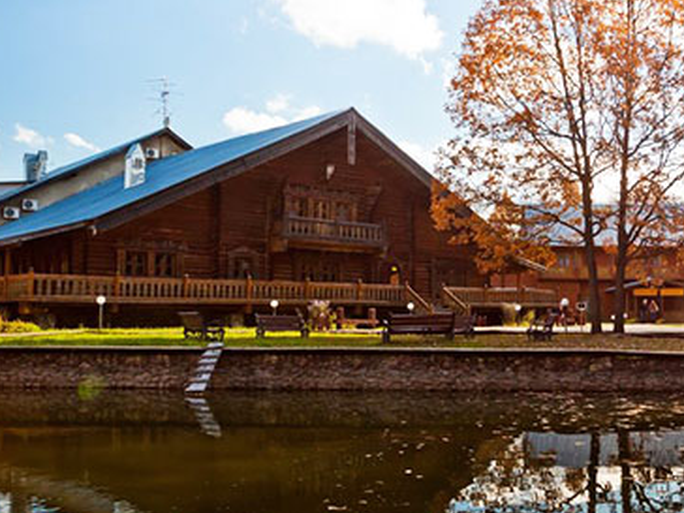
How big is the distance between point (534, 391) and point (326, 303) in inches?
513

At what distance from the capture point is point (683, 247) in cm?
2300

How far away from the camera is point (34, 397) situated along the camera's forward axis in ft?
52.8

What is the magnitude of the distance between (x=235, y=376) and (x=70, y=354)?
3509 millimetres

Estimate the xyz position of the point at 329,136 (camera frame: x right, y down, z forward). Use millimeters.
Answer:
(-510, -5205, 34384)

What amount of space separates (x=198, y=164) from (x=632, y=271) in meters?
18.2

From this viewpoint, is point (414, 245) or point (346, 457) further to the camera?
point (414, 245)

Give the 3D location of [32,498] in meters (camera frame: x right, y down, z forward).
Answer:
(-2.93, 2.30, 7.85)

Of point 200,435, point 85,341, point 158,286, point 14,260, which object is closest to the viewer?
point 200,435

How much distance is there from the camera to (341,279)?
1361 inches

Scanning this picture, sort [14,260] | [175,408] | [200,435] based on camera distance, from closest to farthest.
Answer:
1. [200,435]
2. [175,408]
3. [14,260]

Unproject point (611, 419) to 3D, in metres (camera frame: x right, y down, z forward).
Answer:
(4.29, 2.61, 12.42)

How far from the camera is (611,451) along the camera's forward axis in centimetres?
971

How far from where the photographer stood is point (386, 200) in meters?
36.0

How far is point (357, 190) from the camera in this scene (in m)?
35.0

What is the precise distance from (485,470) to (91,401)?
367 inches

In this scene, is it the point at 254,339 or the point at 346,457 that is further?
the point at 254,339

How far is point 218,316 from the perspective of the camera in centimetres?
3071

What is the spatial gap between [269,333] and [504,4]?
40.5 feet

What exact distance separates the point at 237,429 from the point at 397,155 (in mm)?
22987

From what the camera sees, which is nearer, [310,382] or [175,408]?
[175,408]

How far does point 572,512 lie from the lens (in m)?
6.95

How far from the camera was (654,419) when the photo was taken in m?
12.4
